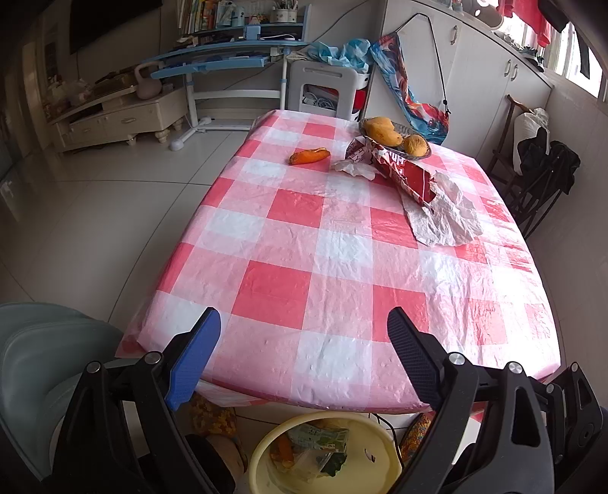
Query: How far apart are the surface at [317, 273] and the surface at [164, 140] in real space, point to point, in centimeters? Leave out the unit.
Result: 148.6
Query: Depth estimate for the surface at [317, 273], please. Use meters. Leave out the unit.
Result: 0.206
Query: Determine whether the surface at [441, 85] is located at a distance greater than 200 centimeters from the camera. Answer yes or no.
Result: no
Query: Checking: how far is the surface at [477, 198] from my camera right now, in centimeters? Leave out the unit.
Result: 32.5
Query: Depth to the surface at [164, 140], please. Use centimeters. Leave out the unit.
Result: 118.0
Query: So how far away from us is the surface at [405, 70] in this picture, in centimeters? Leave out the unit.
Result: 81.1
